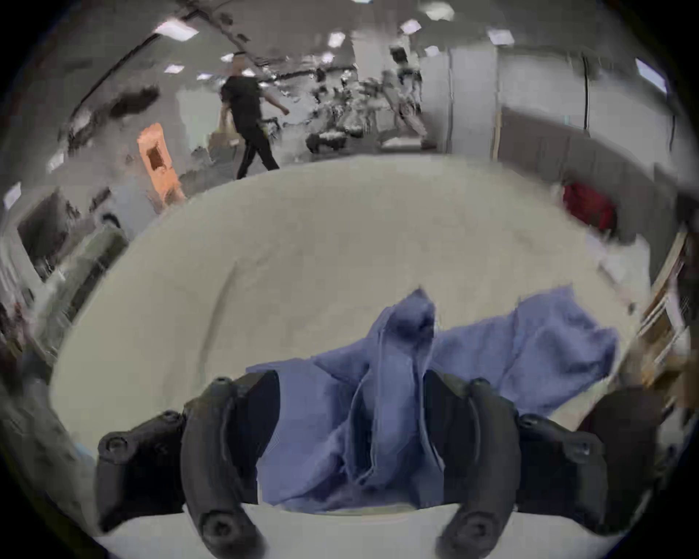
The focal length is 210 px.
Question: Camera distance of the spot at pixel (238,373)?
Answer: 8.0 in from the camera.

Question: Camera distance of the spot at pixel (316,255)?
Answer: It's about 13.8 in away.

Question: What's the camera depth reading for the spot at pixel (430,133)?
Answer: I'd say 119.2 in.

